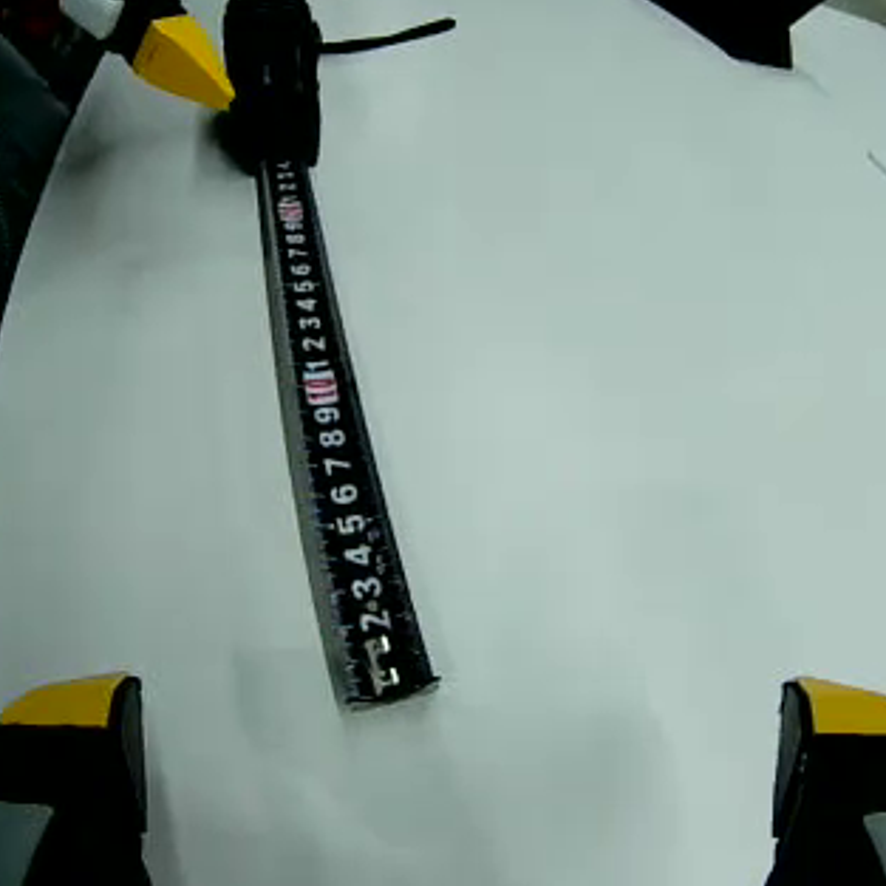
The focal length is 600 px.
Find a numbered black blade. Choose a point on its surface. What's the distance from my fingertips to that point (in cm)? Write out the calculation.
Where the fingertips would meet: at (478, 661), depth ≈ 12.5 cm
Numbered black blade: at (363, 598), depth ≈ 16.1 cm
Ahead = object depth - fingertip depth = 16.1 - 12.5 = 3.6 cm
Right of the fingertips ≈ -3.1 cm
Down from the fingertips ≈ -0.2 cm
Total distance = √(ahead² + right² + down²) = √(3.6² + (-3.1)² + (-0.2)²) = 4.8 cm
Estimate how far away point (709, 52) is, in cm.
40.4
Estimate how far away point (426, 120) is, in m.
0.305
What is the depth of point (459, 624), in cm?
16.8
